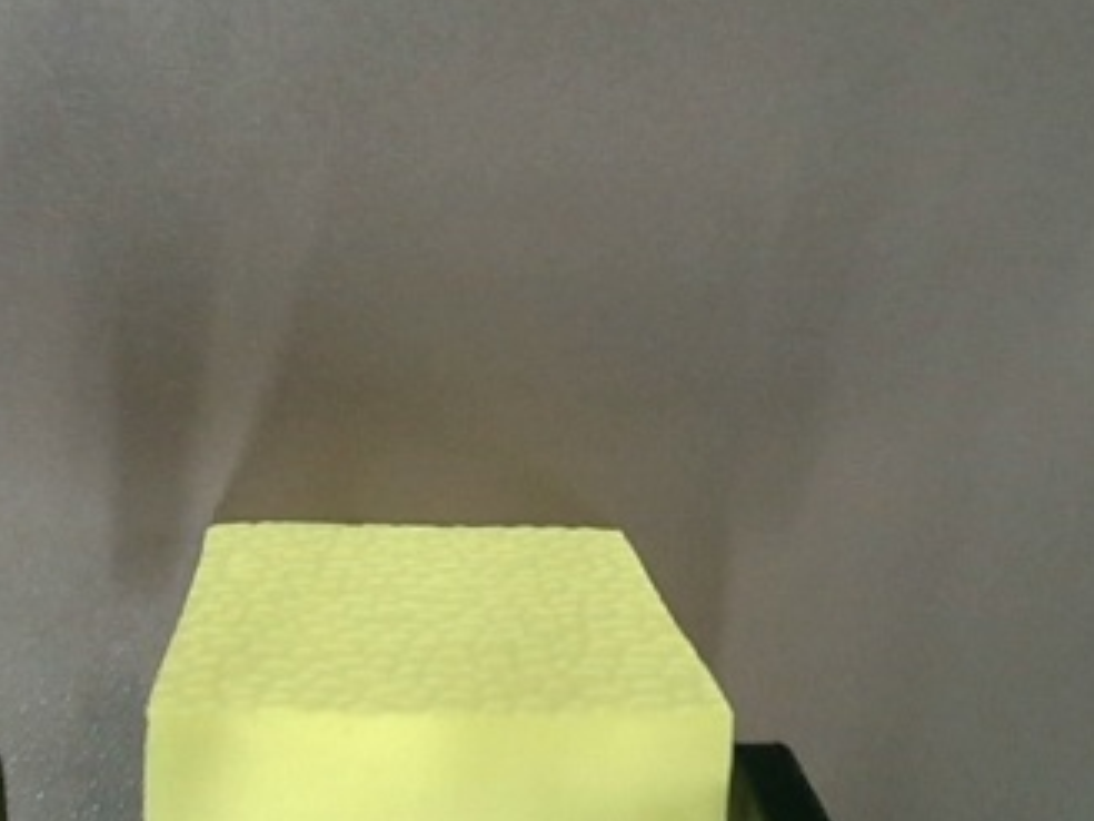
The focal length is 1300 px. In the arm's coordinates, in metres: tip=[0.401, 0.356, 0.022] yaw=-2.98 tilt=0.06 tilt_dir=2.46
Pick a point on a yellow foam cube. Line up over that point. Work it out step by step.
Yellow foam cube: pixel (438, 749)
Spot straight below the gripper: (365, 776)
Gap right in the image ≈ 0.008 m
Gap up in the image ≈ 0.021 m
Image right, in the arm's axes = (cos(yaw), sin(yaw)) = (cos(-2.98), sin(-2.98)) = (-0.987, -0.161)
Image up, in the arm's axes = (-sin(yaw), cos(yaw)) = (0.161, -0.987)
Move = gap right × image right + gap up × image up = 0.008 × (-0.987, -0.161) + 0.021 × (0.161, -0.987) = (-0.005, -0.022) m
Target = tip + move = (0.401, 0.356) + (-0.005, -0.022) = (0.396, 0.334) m
Distance to move = √((-0.005)² + (-0.022)²) = 0.023 m
Lined up before the move (within 0.02 m)? 0.023 ≥ 0.02, so no
